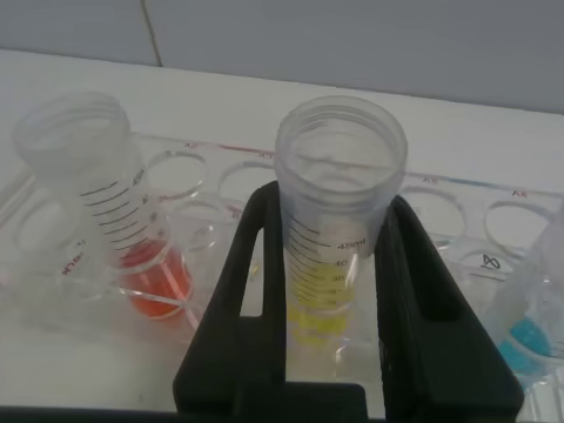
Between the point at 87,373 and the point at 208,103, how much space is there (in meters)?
0.228

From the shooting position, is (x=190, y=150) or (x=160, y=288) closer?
(x=160, y=288)

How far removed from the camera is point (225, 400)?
68 millimetres

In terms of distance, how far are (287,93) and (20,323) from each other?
0.256m

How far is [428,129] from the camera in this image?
0.990 feet

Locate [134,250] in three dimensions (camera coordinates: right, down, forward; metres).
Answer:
(-0.052, 0.014, 0.138)

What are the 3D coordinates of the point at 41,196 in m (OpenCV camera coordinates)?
(-0.164, -0.010, 0.265)

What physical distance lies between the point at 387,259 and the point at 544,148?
0.255 meters

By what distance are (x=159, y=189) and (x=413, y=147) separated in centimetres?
18.9

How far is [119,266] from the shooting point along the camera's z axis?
0.472ft

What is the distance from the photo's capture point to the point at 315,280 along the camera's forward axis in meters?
0.130

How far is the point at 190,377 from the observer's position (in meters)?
0.071

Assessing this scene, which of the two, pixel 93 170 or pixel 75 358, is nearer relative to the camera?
pixel 93 170

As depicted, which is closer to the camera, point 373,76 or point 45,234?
point 45,234

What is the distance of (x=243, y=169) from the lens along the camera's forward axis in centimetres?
27.6

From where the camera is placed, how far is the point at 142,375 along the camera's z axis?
0.183 m

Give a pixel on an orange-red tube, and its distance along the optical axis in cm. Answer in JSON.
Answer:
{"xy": [111, 212], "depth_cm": 12.1}

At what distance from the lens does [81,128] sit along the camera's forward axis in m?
0.116
